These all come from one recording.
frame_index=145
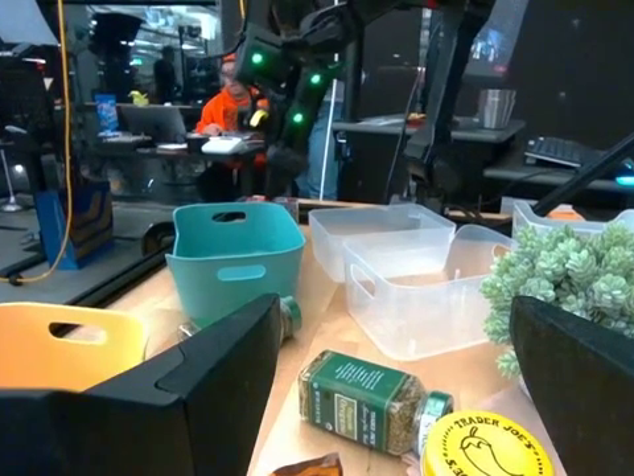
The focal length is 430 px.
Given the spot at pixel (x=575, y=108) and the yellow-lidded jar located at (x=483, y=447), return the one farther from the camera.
The spot at pixel (x=575, y=108)

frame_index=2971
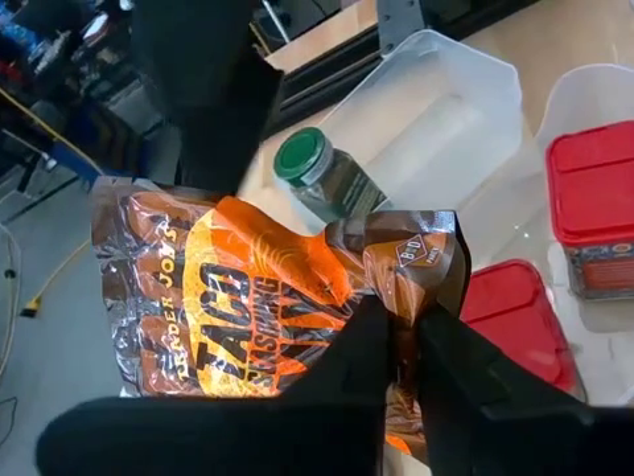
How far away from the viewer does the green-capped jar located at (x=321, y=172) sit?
29.6 centimeters

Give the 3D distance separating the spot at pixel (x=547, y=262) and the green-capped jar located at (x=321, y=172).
16.5 centimeters

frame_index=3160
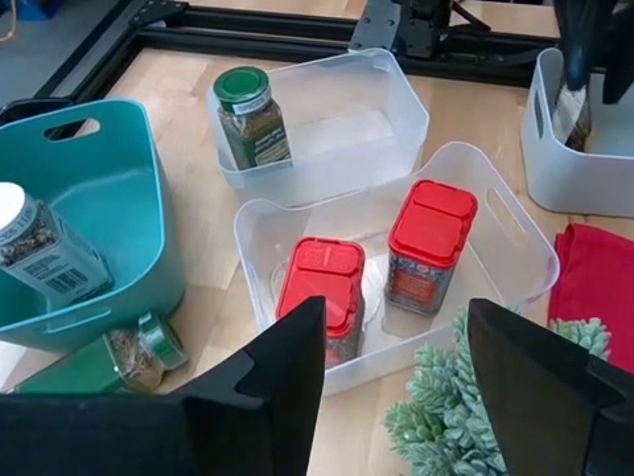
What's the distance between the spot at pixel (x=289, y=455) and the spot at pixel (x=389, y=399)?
25.2 centimeters

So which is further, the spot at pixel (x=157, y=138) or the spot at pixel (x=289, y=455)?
The spot at pixel (x=157, y=138)

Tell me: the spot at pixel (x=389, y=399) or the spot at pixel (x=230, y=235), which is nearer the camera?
The spot at pixel (x=389, y=399)

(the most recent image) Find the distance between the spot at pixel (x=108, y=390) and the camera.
29.1 centimeters

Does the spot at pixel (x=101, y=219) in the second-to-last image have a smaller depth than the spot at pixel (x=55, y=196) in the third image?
Yes

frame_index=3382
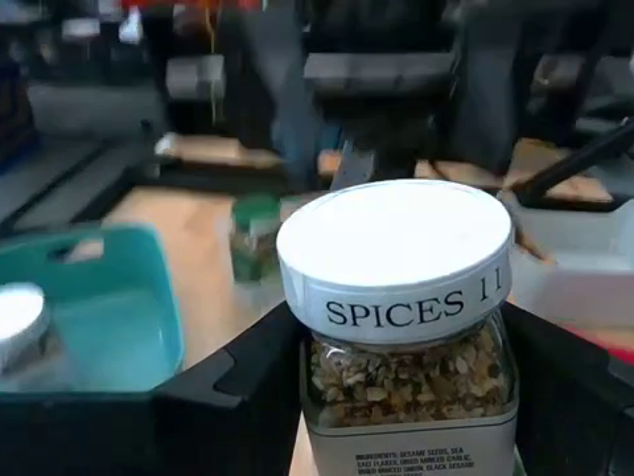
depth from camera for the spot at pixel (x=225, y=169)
64.7 centimeters

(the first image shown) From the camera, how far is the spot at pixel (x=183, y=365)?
7.0 centimeters

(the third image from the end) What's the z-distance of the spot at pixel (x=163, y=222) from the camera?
12.7 centimeters

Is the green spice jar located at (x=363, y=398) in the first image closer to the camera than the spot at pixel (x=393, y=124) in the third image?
Yes

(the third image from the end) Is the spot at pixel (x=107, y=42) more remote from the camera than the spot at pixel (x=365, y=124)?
Yes

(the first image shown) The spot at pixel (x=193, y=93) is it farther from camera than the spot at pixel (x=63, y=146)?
Yes

